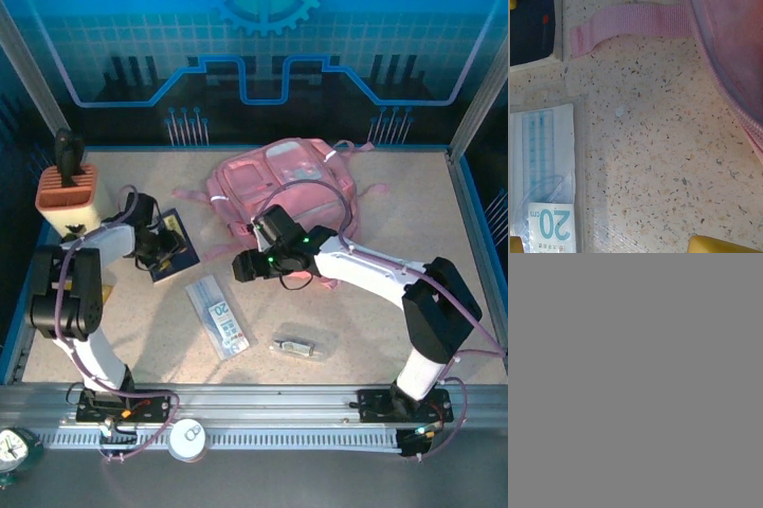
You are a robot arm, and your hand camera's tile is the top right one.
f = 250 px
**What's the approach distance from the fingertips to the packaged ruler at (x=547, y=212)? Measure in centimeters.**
Estimated 10.4 cm.

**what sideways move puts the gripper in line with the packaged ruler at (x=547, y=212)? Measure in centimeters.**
Looks like 4.8 cm left.

